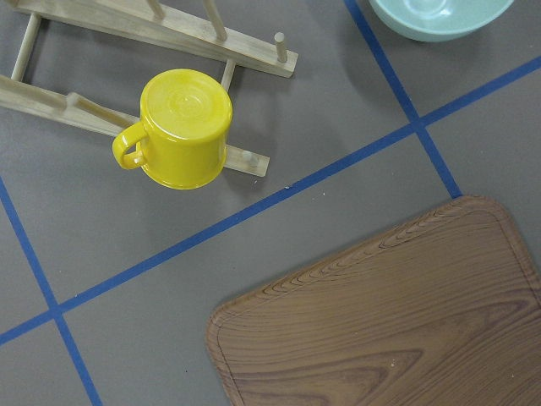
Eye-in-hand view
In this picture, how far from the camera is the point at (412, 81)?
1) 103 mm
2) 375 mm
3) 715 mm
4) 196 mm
2
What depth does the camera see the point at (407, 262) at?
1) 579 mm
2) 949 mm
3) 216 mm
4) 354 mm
4
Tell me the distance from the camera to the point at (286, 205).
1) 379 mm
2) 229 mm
1
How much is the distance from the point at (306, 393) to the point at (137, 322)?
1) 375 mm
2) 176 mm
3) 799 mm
2
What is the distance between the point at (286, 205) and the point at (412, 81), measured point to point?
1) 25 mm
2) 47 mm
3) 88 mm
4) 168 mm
4
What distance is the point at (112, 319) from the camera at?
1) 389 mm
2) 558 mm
1
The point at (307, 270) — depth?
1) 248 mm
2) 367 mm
2
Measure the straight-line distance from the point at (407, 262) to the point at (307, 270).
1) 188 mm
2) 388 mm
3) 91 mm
3
